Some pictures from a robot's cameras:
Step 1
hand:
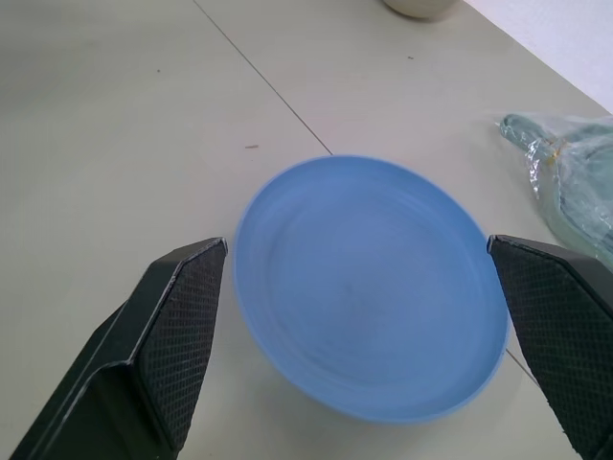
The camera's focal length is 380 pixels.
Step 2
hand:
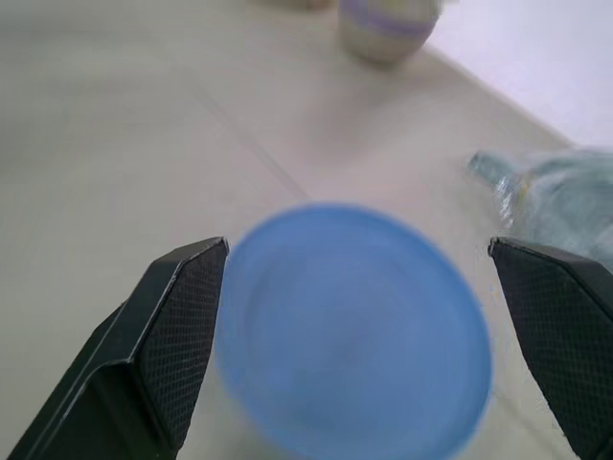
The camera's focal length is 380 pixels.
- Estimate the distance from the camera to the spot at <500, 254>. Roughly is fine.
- 4 inches
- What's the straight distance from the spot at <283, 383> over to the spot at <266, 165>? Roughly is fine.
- 9 inches
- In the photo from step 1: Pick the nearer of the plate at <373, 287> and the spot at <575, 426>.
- The spot at <575, 426>
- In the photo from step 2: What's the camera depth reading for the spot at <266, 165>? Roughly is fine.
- 16 inches
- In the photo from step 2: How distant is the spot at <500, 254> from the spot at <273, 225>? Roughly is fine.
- 9 inches
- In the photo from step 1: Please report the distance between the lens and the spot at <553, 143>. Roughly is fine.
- 16 inches
